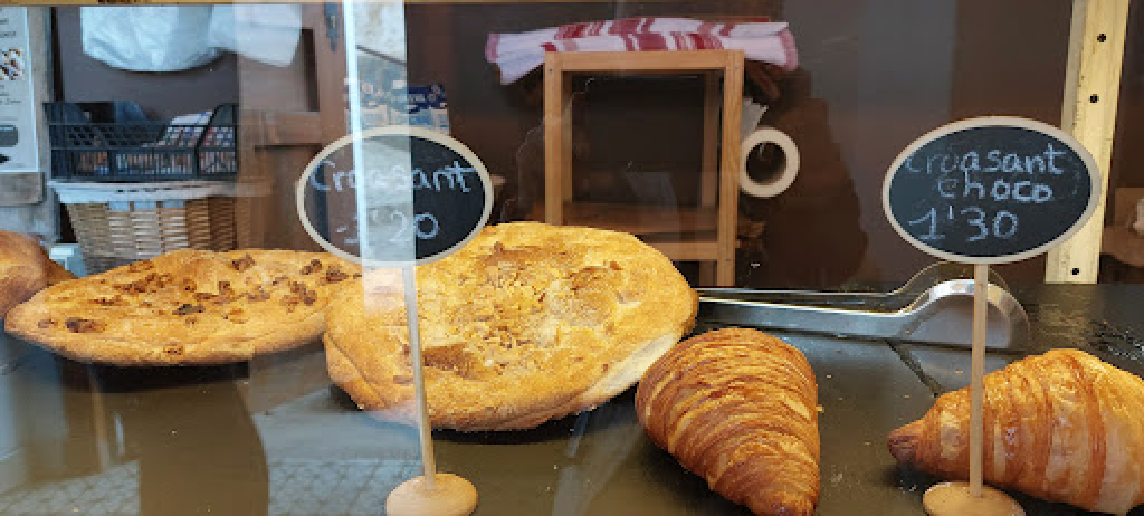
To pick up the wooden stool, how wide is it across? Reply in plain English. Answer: roughly 0.31 meters
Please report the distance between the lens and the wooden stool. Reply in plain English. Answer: 1.24 meters, roughly.
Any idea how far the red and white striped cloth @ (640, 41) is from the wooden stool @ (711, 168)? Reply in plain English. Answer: Roughly 0.18 meters.
